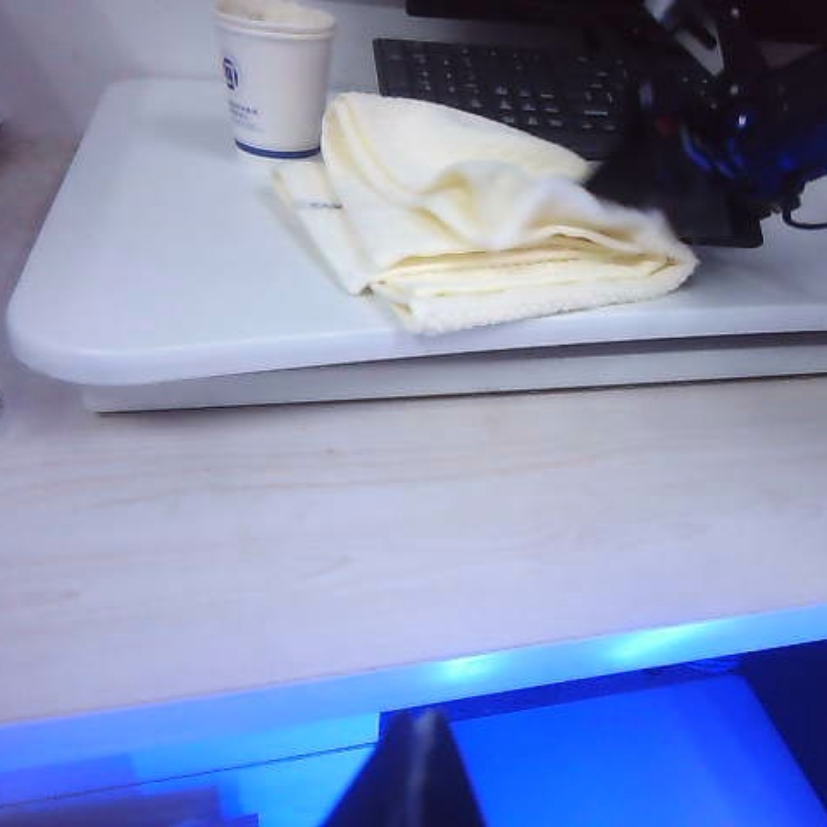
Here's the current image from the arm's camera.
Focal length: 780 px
Measured at the fingertips, my distance to the cloth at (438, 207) is 31 cm.
